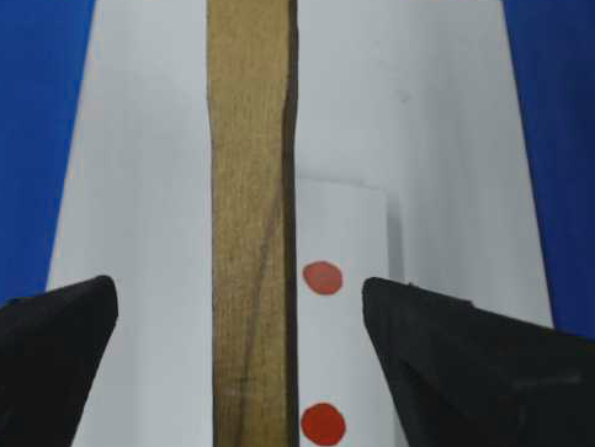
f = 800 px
1. Please give distance of the surface at (328, 147) from the surface at (399, 363). Measure in centimeters.
25.1 cm
2. Give me the range from the camera to the surface at (399, 363). Measure in centimeters.
13.8 cm
3. What's the depth to the surface at (328, 147) in centimeters?
38.1 cm
4. Camera distance of the surface at (139, 37) in centimeters?
39.0 cm
5. How far is the surface at (413, 191) from me, looking through this camera in centimeters?
37.9 cm
6. The surface at (429, 281) or the surface at (372, 379), farther from camera?
the surface at (429, 281)
